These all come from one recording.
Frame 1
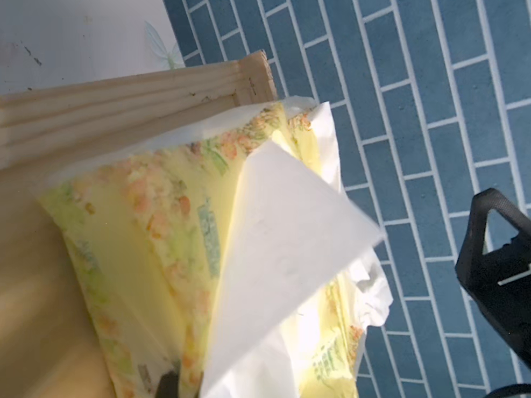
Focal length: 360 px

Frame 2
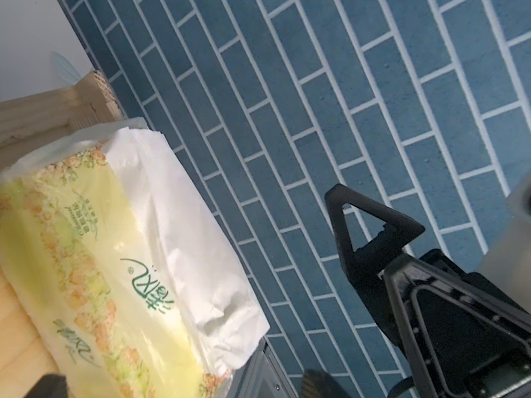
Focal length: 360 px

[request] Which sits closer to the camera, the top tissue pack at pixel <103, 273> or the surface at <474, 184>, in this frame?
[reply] The top tissue pack at pixel <103, 273>.
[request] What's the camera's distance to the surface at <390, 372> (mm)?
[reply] 700 mm.
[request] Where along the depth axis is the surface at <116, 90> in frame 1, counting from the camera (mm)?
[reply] 130 mm.
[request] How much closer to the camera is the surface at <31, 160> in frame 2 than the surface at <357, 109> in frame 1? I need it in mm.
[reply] 454 mm.
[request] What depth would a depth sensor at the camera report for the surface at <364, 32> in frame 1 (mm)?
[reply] 530 mm.
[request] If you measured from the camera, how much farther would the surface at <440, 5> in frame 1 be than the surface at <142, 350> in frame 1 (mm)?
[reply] 401 mm.
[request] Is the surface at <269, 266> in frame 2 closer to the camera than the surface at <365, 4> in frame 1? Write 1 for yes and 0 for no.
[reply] 0
